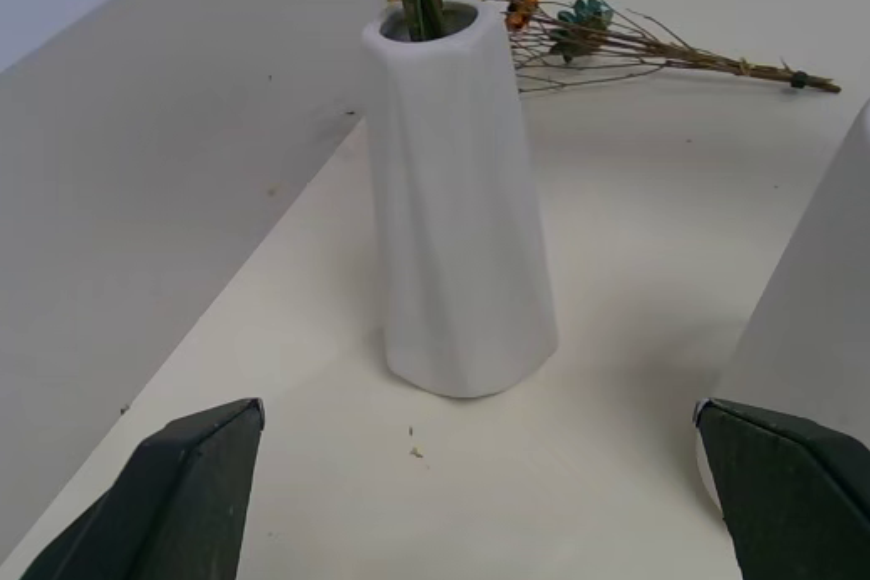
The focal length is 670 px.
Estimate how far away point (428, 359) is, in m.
0.281
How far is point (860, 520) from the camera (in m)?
0.067
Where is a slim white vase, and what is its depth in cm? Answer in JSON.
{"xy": [468, 290], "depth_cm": 25.5}
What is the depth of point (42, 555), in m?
0.062
